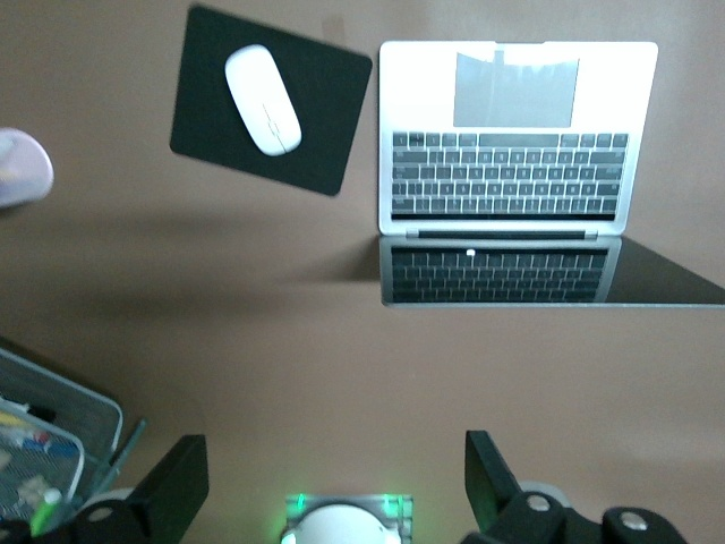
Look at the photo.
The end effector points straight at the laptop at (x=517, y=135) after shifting 183mm to the right and 194mm up.
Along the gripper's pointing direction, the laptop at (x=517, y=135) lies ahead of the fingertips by 356mm.
